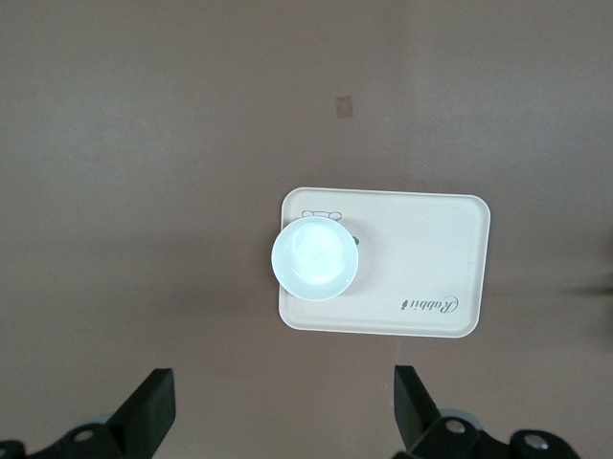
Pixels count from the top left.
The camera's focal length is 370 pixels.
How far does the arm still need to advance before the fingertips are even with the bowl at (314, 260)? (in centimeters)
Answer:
38.3 cm
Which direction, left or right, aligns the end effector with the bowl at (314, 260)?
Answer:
Right
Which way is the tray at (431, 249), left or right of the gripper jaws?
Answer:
Right
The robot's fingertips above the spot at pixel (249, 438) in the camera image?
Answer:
Yes
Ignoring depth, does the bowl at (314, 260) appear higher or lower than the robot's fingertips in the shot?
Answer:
Higher
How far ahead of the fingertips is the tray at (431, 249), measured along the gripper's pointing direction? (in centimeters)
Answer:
39.4 cm
